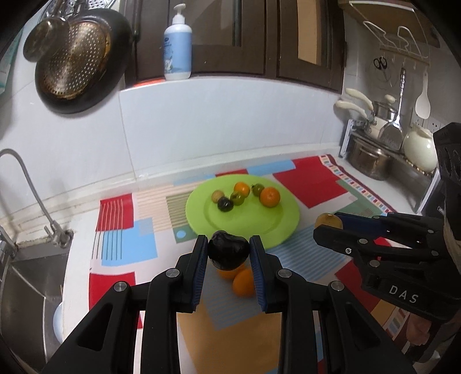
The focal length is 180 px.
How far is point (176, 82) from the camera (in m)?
0.290
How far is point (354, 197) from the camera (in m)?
0.393
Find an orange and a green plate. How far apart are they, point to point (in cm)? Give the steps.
Orange: pixel (269, 198), depth ≈ 33.7 cm
Green plate: pixel (250, 218), depth ≈ 32.9 cm
Difference in the image plane ≈ 5.5 cm
Depth difference = 33.7 - 32.9 = 0.8 cm
Distance = sqrt(difference in the image plane^2 + depth difference^2) = sqrt(5.5^2 + 0.8^2) = 5.6 cm
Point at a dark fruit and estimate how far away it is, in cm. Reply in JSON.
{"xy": [228, 251], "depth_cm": 10.9}
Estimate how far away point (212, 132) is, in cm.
38.9
